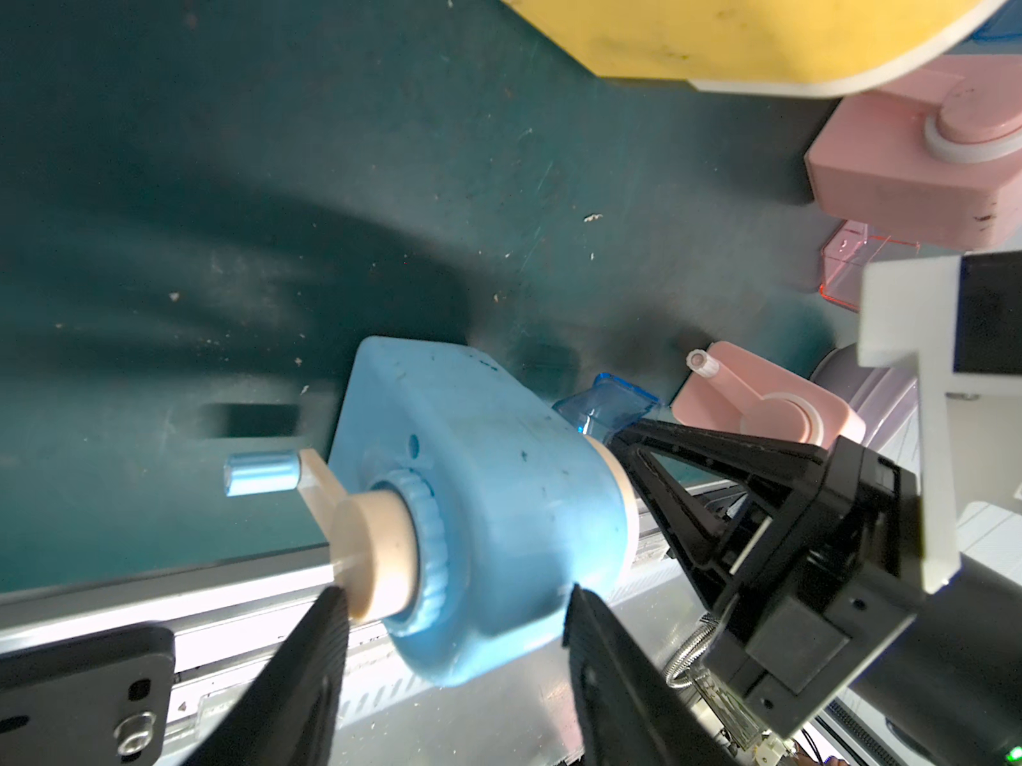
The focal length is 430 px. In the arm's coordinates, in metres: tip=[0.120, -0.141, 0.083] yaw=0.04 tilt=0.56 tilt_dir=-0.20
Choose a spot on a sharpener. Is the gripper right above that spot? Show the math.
Sharpener: at (488, 490)
Where the gripper would land: (460, 617)
Gap right in the image ≈ 0.011 m
Gap up in the image ≈ 0.027 m
Image right, in the arm's axes = (cos(yaw), sin(yaw)) = (cos(0.04), sin(0.04)) = (0.999, 0.040)
Image up, in the arm's axes = (-sin(yaw), cos(yaw)) = (-0.040, 0.999)
Move = gap right × image right + gap up × image up = 0.011 × (0.999, 0.040) + 0.027 × (-0.040, 0.999) = (0.010, 0.027) m
New position = tip + move = (0.120, -0.141) + (0.010, 0.027) = (0.130, -0.114) m
Length of the move = √(0.010² + 0.027²) = 0.029 m
Lined up (within 0.02 m)? 0.029 ≥ 0.02, so no
